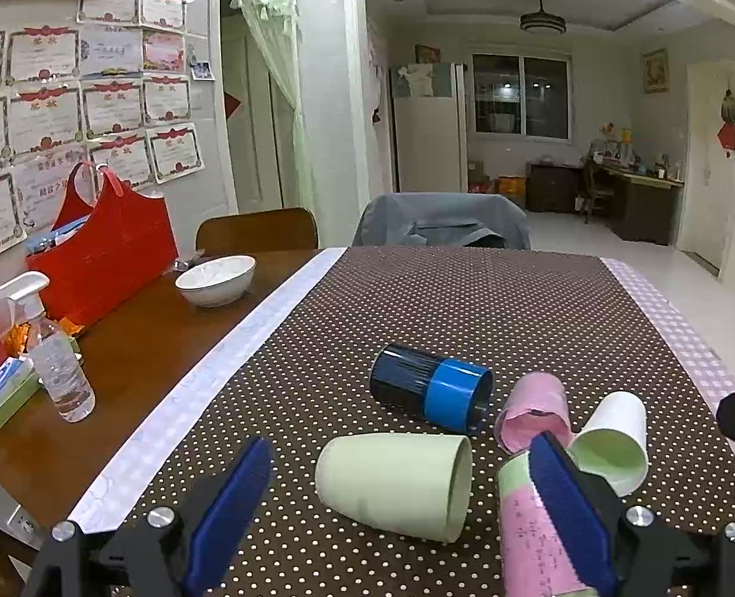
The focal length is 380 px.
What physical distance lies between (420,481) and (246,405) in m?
0.264

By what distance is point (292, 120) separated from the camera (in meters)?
2.244

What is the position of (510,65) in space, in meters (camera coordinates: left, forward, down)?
(-1.796, 4.110, -3.166)

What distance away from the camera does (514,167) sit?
466.6 centimetres

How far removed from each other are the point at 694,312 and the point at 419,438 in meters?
2.681

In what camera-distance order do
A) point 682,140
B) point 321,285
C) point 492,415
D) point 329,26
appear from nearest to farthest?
point 492,415 < point 321,285 < point 329,26 < point 682,140

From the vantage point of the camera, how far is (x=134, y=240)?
2.730 ft

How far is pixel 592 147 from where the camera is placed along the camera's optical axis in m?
4.178

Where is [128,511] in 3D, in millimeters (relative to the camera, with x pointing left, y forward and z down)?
(237, 270, 195)

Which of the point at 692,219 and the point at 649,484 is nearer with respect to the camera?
the point at 649,484

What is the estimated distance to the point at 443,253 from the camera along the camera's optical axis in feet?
2.729

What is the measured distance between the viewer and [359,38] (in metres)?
2.075

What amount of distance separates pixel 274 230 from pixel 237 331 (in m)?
0.610

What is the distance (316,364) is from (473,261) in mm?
430

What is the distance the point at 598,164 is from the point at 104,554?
4.910 metres

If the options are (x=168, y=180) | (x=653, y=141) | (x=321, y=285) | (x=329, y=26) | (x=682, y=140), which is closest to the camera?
(x=321, y=285)

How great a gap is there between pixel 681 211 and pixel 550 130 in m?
2.139

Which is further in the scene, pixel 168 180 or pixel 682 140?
pixel 682 140

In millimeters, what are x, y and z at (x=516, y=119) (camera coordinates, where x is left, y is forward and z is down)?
(-1929, 4410, -2451)

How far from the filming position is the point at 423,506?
20.9 cm

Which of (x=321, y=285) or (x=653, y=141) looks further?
(x=653, y=141)

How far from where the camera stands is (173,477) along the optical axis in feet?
1.027

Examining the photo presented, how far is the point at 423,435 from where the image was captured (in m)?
0.251
